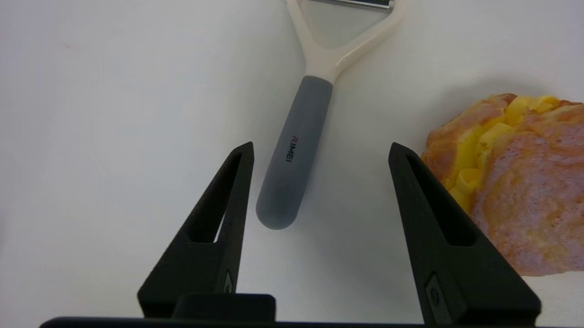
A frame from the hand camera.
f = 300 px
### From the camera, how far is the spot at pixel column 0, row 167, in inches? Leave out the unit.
9

